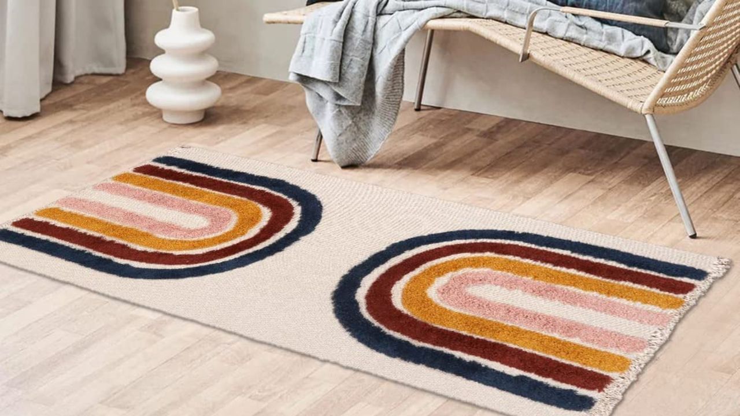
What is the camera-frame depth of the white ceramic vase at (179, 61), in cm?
328.1
